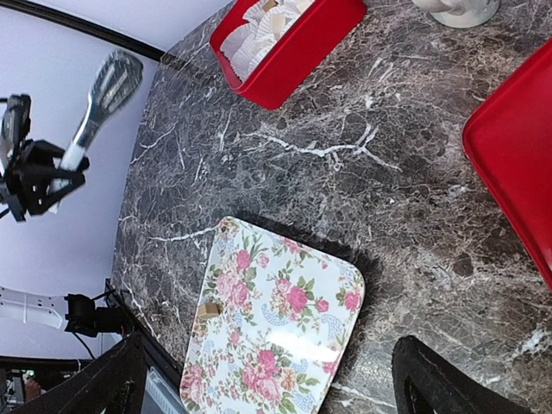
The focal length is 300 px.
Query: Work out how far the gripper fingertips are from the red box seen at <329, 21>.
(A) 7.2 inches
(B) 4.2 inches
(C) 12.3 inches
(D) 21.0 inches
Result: (C) 12.3 inches
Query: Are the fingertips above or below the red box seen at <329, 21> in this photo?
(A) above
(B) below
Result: (B) below
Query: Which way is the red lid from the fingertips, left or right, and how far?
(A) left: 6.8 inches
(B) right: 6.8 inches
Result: (B) right: 6.8 inches
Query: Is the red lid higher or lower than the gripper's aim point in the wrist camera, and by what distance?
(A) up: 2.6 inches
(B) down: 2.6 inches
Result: (A) up: 2.6 inches
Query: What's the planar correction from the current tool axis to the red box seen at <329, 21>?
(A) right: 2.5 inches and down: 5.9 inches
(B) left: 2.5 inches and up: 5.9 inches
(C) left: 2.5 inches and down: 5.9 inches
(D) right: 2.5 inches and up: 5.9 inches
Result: (D) right: 2.5 inches and up: 5.9 inches
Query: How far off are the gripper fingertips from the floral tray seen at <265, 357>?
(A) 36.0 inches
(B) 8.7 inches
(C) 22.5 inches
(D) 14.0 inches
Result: (B) 8.7 inches
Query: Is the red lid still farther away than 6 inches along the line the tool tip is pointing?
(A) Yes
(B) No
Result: (B) No
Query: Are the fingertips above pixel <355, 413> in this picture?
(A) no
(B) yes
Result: (B) yes
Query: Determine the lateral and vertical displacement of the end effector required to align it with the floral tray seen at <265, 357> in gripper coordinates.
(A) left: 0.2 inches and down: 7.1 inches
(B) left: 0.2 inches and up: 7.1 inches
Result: (A) left: 0.2 inches and down: 7.1 inches
